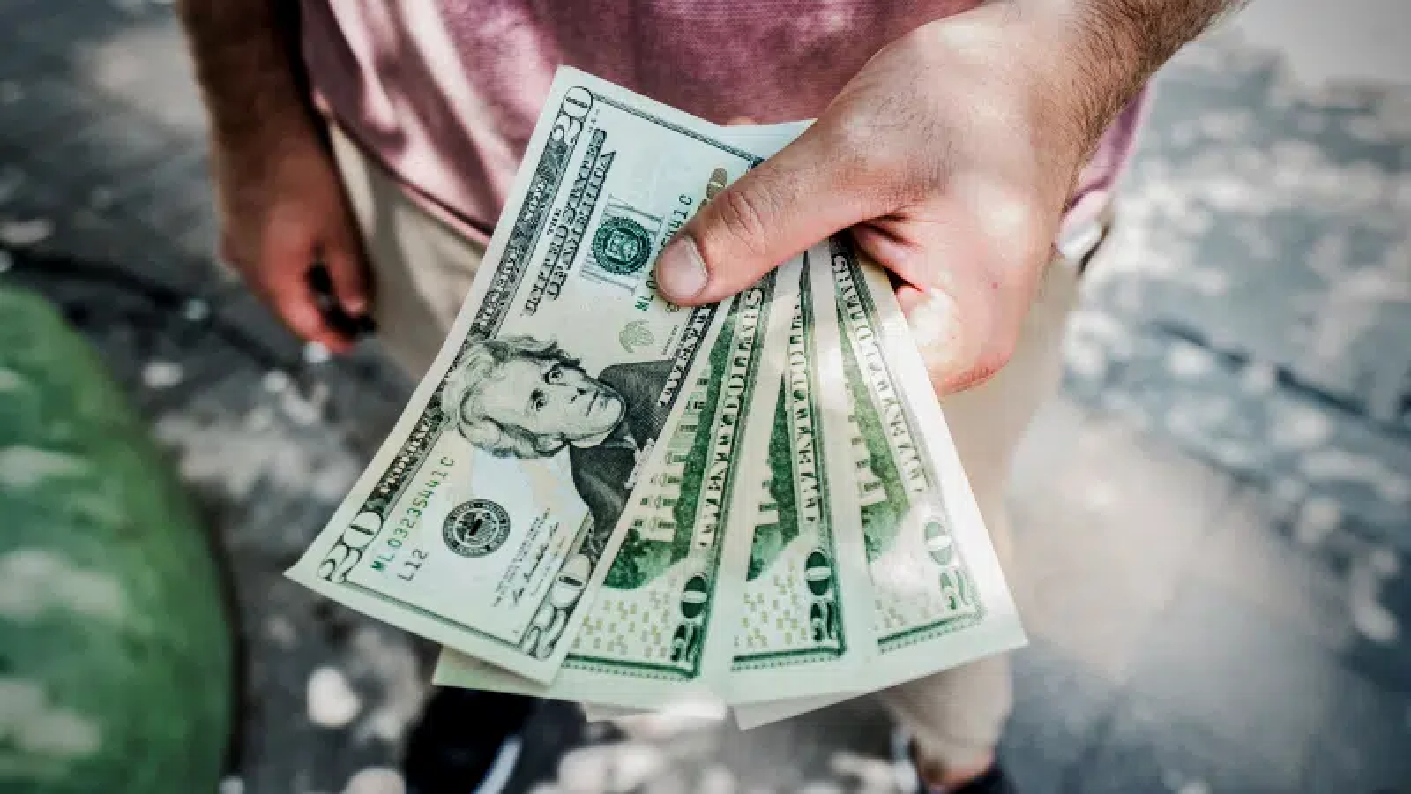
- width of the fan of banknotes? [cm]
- Looks like 15.8 cm.
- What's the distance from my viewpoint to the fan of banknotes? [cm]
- Looks like 30.1 cm.
